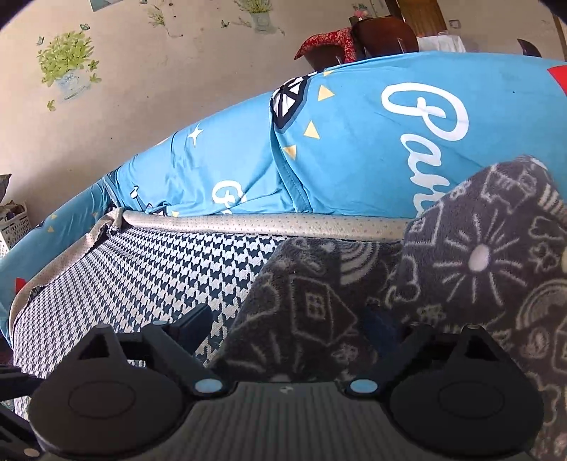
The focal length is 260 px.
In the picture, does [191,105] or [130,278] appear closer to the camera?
[130,278]

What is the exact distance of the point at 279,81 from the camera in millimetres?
1439

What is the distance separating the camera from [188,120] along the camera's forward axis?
1.22m

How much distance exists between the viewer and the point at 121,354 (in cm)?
6.3

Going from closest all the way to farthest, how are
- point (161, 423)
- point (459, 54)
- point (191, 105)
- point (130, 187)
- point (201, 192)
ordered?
point (161, 423)
point (459, 54)
point (201, 192)
point (130, 187)
point (191, 105)

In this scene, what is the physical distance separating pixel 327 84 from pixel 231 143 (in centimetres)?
16.9

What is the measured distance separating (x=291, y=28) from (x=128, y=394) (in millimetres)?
2054

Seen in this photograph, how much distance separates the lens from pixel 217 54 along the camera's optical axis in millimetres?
1182

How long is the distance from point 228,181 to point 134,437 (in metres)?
0.38

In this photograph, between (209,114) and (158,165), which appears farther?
(209,114)

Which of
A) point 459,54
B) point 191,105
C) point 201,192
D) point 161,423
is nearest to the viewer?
point 161,423

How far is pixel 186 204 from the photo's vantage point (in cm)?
46.3

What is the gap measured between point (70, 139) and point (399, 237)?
55.76 inches

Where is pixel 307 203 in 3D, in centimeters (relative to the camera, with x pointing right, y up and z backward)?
(2.6, 5.0, -30.7)

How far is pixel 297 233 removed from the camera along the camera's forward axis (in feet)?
0.97

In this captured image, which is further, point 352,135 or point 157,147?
point 157,147

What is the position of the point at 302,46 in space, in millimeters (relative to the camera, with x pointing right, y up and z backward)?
(95, 1113, -1168)

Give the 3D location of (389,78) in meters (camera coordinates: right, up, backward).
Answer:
(0.101, 0.163, -0.203)

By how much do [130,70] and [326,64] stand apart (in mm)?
1106

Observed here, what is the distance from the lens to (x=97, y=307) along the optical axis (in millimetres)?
347

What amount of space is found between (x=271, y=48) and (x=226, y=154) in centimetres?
150.0

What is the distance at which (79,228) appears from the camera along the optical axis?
0.62m

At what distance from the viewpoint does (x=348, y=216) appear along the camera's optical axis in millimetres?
273
